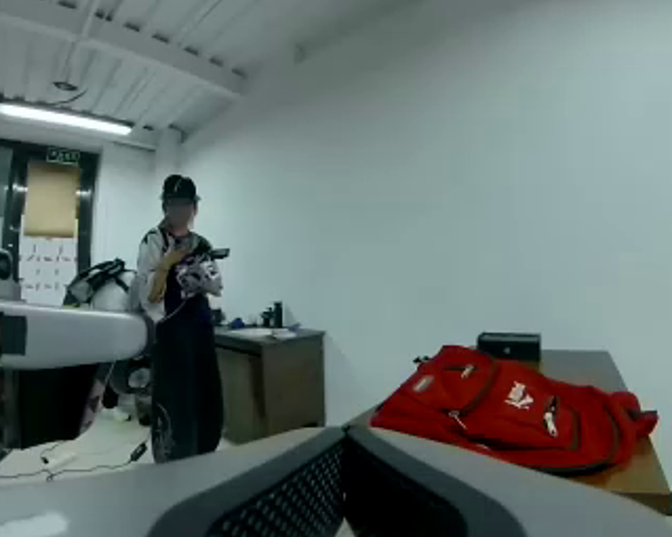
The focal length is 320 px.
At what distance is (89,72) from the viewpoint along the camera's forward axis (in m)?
2.208

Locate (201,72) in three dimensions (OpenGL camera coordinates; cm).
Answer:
(-112.4, 162.2, -232.6)

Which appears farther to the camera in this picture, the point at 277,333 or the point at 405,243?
the point at 277,333

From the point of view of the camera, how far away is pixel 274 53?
92.32 inches

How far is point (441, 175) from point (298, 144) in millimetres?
1109

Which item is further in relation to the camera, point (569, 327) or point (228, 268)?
point (228, 268)

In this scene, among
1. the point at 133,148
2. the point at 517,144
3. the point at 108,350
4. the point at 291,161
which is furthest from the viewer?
the point at 133,148

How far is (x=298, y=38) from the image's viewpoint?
217.3cm

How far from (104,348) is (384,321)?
1600mm

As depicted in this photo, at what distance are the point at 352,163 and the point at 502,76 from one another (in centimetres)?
93.0

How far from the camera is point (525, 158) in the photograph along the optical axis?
1.231 m

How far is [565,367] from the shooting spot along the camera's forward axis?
2.923 ft

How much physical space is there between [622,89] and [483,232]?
889 millimetres

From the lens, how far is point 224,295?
269.8cm

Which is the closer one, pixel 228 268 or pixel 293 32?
pixel 293 32

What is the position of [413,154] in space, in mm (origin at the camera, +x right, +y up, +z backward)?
(402, 596, -1586)

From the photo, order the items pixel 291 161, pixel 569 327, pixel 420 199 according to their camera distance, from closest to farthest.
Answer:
1. pixel 569 327
2. pixel 420 199
3. pixel 291 161

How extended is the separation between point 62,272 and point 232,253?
2228 millimetres

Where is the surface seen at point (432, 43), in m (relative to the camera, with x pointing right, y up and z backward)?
(0.519, 1.250, -1.513)

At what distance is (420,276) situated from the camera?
5.095ft

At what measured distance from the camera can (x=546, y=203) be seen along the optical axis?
1.177 metres

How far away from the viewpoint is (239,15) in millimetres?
1883

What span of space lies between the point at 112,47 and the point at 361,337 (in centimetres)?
263.5
